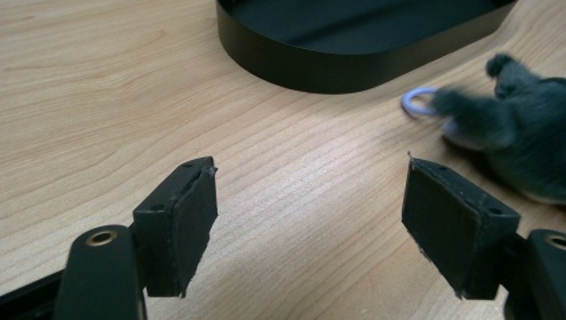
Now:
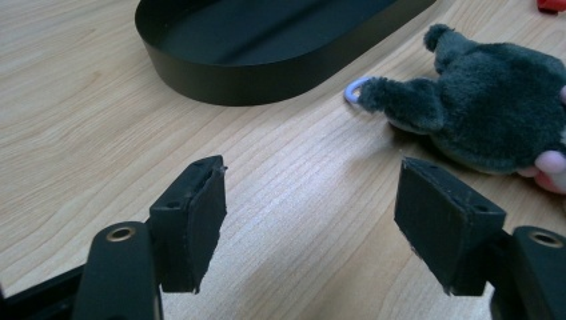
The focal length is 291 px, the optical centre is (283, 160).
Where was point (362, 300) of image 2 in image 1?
[402, 293]
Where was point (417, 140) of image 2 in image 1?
[468, 156]
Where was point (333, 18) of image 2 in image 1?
[395, 27]
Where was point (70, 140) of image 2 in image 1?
[132, 89]
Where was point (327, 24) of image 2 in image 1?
[389, 32]
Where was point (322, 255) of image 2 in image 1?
[367, 244]
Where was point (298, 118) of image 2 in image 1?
[354, 113]
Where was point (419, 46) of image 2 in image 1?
[477, 70]
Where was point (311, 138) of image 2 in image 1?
[365, 134]
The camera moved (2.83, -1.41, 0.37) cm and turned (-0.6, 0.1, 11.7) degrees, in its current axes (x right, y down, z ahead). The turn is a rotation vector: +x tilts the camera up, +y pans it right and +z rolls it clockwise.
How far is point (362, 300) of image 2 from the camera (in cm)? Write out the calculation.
In image 1: (402, 293)
Lens distortion: small
Corrected for the turn = (402, 293) rotated by (0.6, -0.1, -11.7) degrees = (425, 263)
Shift in x = 425 - 362 = 63 px
Pixels from centre = 425 - 283 = 142 px
Depth = (focal length × move right - pixels from centre × move ahead) / shift = (291 × 2.83 - 142 × 0.37) / 63 = (823.53 - 52.54) / 63 = 770.99 / 63 = 12.2 cm
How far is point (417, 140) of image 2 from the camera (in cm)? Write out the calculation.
In image 1: (468, 156)
Lens distortion: small
Corrected for the turn = (468, 156) rotated by (0.6, -0.1, -11.7) degrees = (462, 116)
Shift in x = 462 - 417 = 45 px
Pixels from centre = 462 - 283 = 179 px
Depth = (focal length × move right - pixels from centre × move ahead) / shift = (291 × 2.83 - 179 × 0.37) / 45 = (823.53 - 66.23) / 45 = 757.3 / 45 = 16.8 cm
